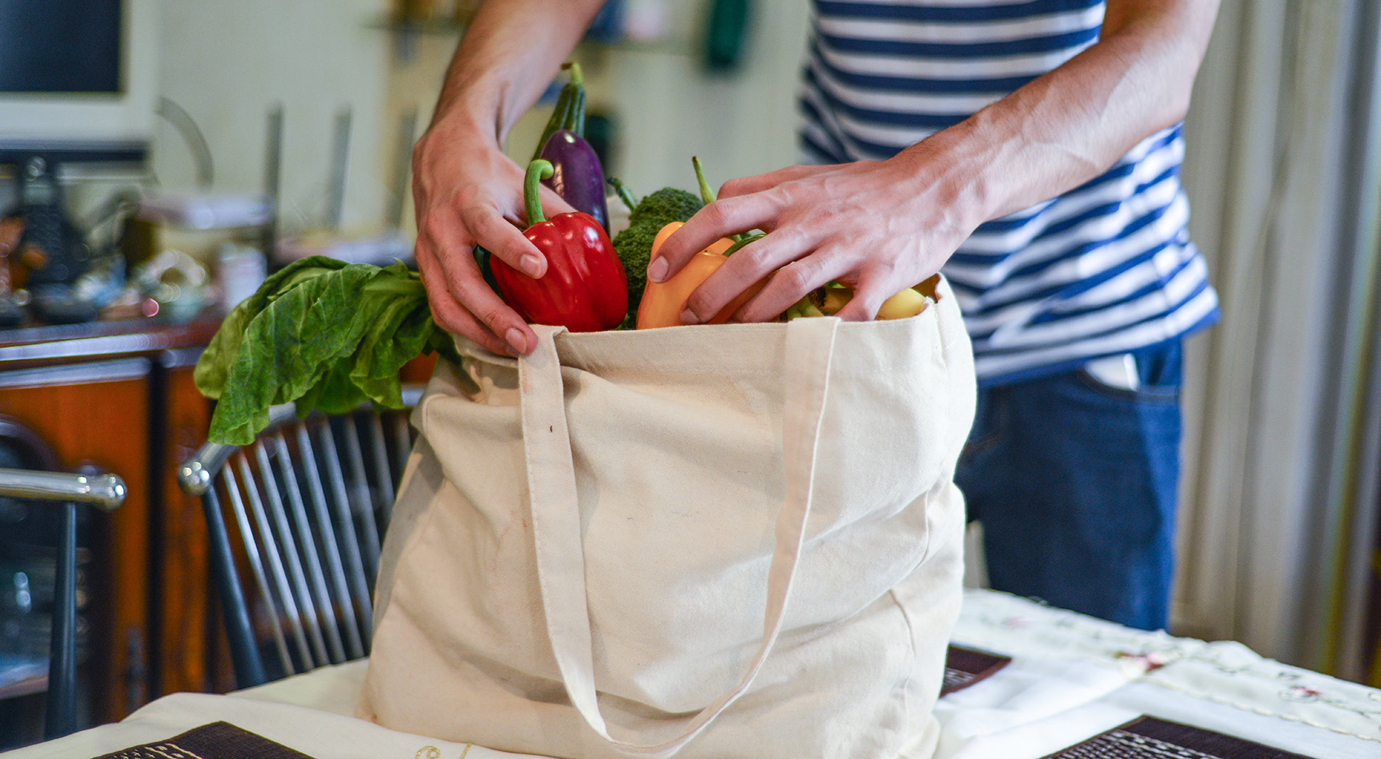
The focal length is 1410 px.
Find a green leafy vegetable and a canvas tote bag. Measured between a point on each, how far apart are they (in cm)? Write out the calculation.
Green leafy vegetable: pixel (316, 344), depth ≈ 92.2 cm
Canvas tote bag: pixel (682, 542), depth ≈ 77.6 cm
Difference across the image ≈ 26.5 cm
Depth difference = 92.2 - 77.6 = 14.6 cm
Distance = √(difference across the image² + depth difference²) = √(26.5² + 14.6²) = 30.3 cm
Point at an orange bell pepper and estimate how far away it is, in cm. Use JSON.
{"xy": [685, 283], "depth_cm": 82.4}
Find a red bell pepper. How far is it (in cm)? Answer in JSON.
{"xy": [568, 268], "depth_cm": 83.6}
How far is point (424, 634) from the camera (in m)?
0.867
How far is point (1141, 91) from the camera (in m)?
1.026
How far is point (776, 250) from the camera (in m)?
0.798
